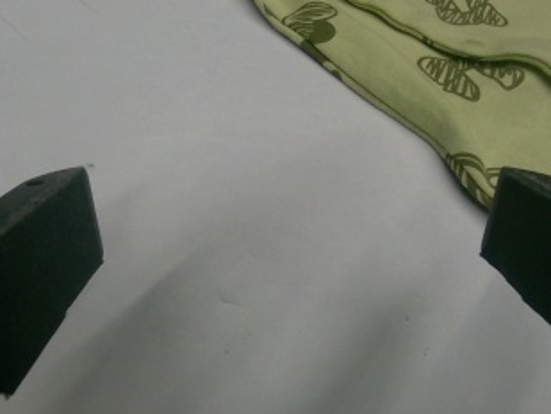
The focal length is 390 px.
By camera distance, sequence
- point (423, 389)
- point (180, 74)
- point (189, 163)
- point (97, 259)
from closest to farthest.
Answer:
point (97, 259)
point (423, 389)
point (189, 163)
point (180, 74)

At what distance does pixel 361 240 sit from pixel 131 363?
0.075m

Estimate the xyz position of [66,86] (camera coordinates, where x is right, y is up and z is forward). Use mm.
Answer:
(-79, 45, 144)

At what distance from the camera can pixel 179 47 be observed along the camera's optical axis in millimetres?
163

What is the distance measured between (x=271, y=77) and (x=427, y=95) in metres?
0.062

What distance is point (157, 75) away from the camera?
0.500 feet

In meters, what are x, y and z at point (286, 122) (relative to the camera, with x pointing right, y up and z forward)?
(0.004, 0.032, 0.147)

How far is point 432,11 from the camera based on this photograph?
0.613 ft

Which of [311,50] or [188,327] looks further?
[311,50]

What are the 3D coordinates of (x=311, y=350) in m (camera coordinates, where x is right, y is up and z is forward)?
(0.010, -0.039, 0.104)

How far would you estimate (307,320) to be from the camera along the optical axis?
0.108m

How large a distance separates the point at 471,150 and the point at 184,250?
105 mm

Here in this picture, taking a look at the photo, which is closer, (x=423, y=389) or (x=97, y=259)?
(x=97, y=259)

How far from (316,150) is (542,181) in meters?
0.080

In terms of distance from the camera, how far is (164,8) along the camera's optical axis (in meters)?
0.176

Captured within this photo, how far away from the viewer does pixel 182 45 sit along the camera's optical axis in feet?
0.537

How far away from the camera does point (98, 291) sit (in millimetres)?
106

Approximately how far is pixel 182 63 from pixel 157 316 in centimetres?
10.4

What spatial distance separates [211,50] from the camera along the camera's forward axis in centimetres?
16.4

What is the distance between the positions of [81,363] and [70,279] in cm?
4.2

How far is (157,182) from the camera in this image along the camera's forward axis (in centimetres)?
12.6

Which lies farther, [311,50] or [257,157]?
[311,50]

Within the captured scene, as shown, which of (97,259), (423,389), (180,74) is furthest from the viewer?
(180,74)
